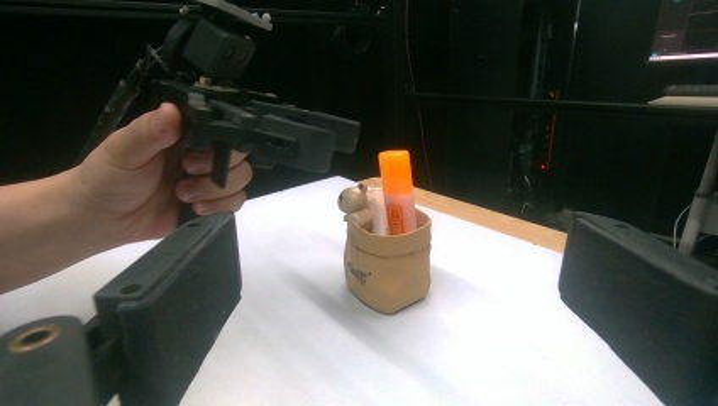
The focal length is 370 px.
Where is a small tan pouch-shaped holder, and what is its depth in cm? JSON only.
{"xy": [386, 264], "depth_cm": 30.5}
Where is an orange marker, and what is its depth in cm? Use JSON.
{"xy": [395, 164], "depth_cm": 29.6}
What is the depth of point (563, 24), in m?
1.84
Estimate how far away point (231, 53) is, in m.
0.23
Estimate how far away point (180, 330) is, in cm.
6.6
